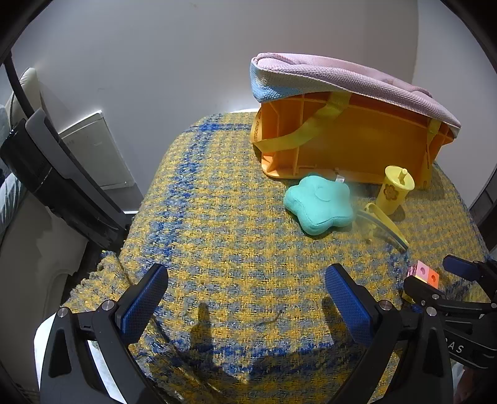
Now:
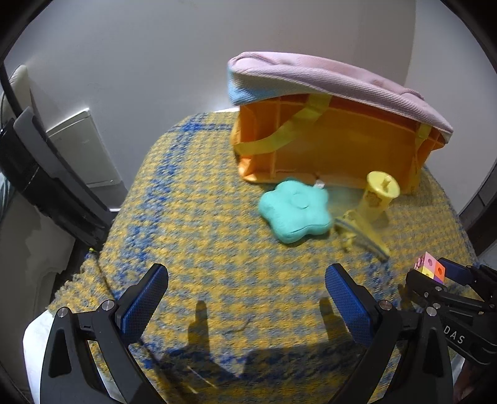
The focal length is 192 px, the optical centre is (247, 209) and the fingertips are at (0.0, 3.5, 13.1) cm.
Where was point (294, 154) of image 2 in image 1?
[315, 150]
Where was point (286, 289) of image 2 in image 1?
[314, 280]
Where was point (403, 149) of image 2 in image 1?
[416, 145]
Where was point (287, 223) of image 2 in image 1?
[313, 216]
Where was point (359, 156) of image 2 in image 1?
[376, 152]
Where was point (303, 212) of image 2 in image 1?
[327, 205]
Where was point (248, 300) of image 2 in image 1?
[278, 292]
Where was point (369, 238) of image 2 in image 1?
[388, 229]
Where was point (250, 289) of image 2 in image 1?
[280, 281]
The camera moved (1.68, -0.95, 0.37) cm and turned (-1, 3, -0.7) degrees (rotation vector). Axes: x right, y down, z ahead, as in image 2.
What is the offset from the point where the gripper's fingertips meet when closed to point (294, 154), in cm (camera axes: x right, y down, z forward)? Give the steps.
Same point in image 1: (315, 150)
Lens distortion: too large to triangulate
Estimated depth: about 21.3 cm
Right of the camera: about 5.6 cm
Down from the camera: about -6.4 cm
Offset = (right, down, depth) - fingertips = (5.6, -6.4, 21.3) - (0.0, 3.5, 13.1) = (5.6, -9.9, 8.2) cm
Between the fingers? no
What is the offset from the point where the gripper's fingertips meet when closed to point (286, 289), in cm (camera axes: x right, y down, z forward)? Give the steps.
Same point in image 1: (314, 280)
Lens distortion: too large to triangulate
Estimated depth: about 15.3 cm
Right of the camera: about 3.4 cm
Down from the camera: about 6.9 cm
Offset = (right, down, depth) - fingertips = (3.4, 6.9, 15.3) - (0.0, 3.5, 13.1) = (3.4, 3.4, 2.2) cm
Between the fingers? no
